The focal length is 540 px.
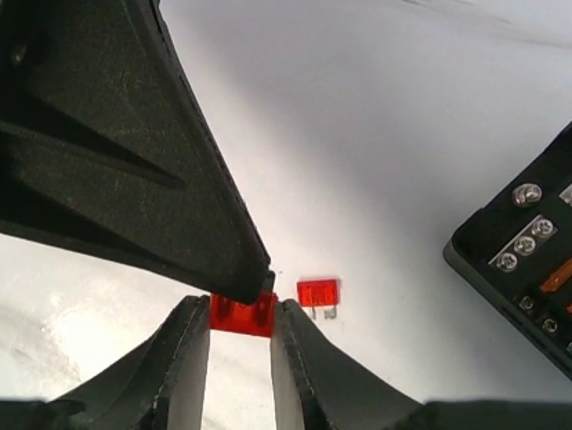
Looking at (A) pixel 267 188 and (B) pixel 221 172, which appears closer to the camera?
(B) pixel 221 172

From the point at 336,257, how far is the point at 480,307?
0.225ft

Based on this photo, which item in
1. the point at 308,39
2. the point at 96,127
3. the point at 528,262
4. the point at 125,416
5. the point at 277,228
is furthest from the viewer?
the point at 308,39

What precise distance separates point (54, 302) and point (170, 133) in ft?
0.624

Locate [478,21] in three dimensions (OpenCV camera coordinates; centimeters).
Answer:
(9.5, -9.6, 28.1)

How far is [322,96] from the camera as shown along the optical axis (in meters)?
0.284

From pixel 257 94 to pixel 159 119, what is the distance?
6.56 inches

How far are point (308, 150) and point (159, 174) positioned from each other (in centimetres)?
15.5

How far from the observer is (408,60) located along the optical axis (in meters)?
0.282

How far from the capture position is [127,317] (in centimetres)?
27.2

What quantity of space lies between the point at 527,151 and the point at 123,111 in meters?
0.202

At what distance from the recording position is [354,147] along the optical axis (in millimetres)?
276

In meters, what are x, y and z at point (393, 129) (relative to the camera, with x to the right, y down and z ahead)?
(0.052, -0.042, 0.275)

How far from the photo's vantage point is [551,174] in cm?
24.1

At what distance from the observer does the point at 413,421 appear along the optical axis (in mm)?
38

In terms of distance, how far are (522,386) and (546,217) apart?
0.243ft

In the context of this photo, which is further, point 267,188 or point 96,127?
point 267,188

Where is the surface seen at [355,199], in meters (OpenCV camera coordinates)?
(0.034, -0.007, 0.269)

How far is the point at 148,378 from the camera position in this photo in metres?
0.085

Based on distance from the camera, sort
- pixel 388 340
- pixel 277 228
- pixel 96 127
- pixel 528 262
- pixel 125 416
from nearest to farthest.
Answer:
pixel 125 416
pixel 96 127
pixel 528 262
pixel 388 340
pixel 277 228

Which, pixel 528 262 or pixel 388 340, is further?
pixel 388 340

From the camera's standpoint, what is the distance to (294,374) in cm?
9.0

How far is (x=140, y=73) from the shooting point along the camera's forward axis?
0.126m
